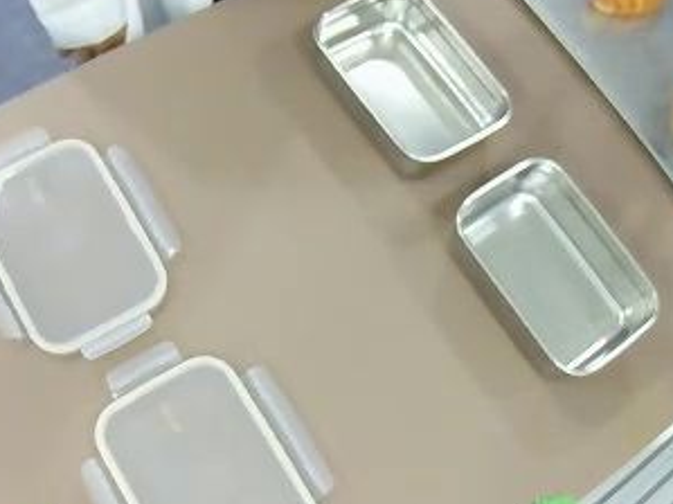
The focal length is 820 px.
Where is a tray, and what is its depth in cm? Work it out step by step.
Pixel: (550, 264)
Edges: (487, 182), (615, 353)
Apparent span = √((615 - 487)² + (353 - 182)²) = 214 px
Actual span ≈ 19.0 cm
Distance = focal length · actual span / apparent span = 820 · 19.0 / 214 = 72.8 cm
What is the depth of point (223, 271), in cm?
70.8
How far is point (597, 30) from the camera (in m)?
0.843
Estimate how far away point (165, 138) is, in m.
0.743
